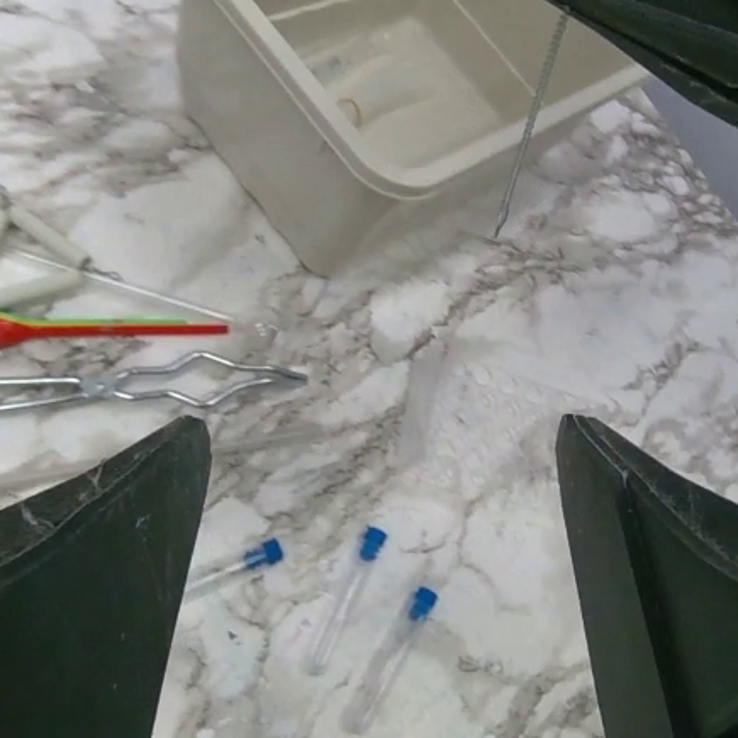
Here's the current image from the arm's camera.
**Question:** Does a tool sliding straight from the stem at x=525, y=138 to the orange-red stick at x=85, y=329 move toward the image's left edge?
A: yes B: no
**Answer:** A

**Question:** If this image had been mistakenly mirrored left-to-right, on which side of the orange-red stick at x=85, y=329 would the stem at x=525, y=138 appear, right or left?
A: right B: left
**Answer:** B

